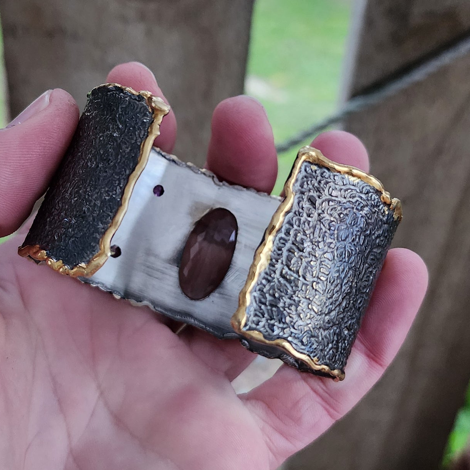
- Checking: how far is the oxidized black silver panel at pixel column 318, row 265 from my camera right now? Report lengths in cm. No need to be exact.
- 14 centimeters
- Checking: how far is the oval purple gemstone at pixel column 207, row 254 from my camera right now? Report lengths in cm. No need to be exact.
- 15 centimeters
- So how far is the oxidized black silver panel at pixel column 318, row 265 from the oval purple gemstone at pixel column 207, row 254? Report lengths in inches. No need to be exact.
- 1 inch
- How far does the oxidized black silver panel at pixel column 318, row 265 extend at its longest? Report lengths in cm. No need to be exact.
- 3 centimeters
